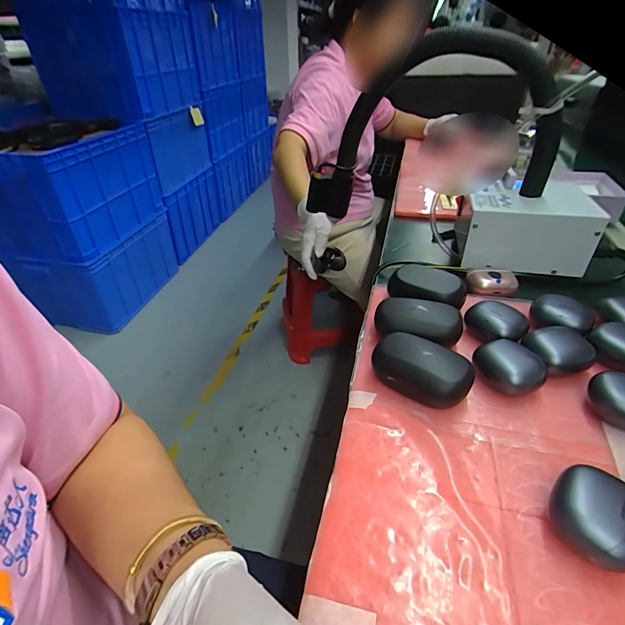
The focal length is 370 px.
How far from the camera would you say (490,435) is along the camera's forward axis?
29.9 centimetres

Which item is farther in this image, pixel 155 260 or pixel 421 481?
pixel 155 260

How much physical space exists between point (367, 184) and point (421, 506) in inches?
38.30

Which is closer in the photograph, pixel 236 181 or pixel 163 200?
pixel 163 200

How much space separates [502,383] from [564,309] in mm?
127

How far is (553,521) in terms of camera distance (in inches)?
9.25

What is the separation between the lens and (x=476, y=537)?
238mm

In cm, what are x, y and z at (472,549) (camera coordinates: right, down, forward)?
(10.1, 15.0, 23.3)

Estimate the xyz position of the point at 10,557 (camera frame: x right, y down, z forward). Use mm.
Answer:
(-136, 111, 167)

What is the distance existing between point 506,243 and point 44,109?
6.685 ft

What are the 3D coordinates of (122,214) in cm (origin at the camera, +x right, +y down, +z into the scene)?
(-75.2, -38.6, 146.2)

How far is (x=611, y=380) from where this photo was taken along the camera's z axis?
30.3 centimetres

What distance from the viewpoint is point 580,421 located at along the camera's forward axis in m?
0.30

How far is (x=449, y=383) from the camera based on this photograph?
0.30 metres

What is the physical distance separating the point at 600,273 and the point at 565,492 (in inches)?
13.82

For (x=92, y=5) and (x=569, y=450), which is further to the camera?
(x=92, y=5)

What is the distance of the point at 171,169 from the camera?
1.71 m

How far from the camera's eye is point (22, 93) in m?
1.67

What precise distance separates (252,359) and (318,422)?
410mm

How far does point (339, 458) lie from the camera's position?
11.39 inches

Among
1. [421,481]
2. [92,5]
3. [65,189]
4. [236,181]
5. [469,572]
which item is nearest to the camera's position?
[469,572]

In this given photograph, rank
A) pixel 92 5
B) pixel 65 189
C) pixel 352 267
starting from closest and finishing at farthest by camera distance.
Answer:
1. pixel 352 267
2. pixel 65 189
3. pixel 92 5

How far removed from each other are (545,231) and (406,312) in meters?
0.23
